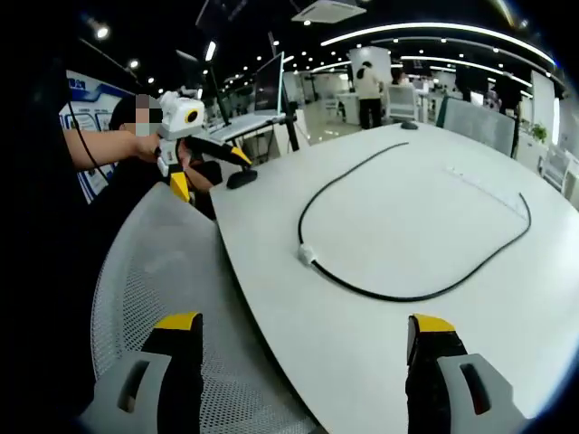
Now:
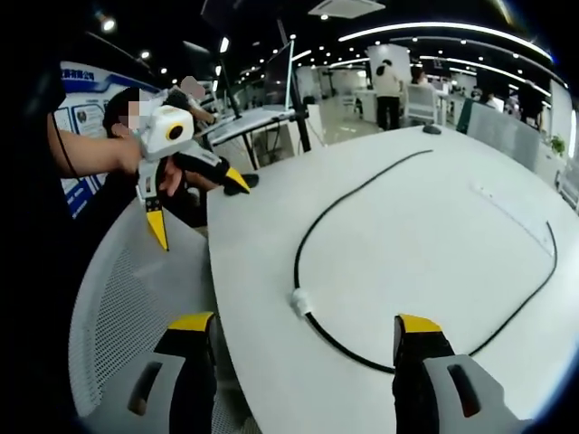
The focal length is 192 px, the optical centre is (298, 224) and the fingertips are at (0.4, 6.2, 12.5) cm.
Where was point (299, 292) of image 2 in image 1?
[305, 246]
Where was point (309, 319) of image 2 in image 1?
[316, 266]
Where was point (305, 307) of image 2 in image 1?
[310, 256]
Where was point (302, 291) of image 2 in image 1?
[307, 245]
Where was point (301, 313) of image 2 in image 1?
[308, 261]
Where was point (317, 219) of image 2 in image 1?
[312, 198]
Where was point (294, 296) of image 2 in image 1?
[300, 249]
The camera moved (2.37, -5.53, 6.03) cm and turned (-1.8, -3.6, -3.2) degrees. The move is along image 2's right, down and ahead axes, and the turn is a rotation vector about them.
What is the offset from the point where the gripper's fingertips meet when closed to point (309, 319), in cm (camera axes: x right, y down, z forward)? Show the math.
Match in image 1: (316, 266)
Lens distortion: too large to triangulate
Estimated depth ≈ 19.8 cm
Right of the camera ≈ 1.3 cm
Down from the camera ≈ 10.7 cm
Offset = (right, down, depth) − fingertips = (1.3, 10.7, 19.8) − (0.4, 6.2, 12.5) = (0.9, 4.5, 7.3) cm
Between the fingers? no
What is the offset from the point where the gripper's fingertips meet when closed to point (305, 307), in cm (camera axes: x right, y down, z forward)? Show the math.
Match in image 1: (310, 256)
Lens distortion: too large to triangulate
Estimated depth ≈ 20.0 cm
Right of the camera ≈ 0.7 cm
Down from the camera ≈ 9.3 cm
Offset = (right, down, depth) − fingertips = (0.7, 9.3, 20.0) − (0.4, 6.2, 12.5) = (0.3, 3.1, 7.5) cm
Between the fingers? no
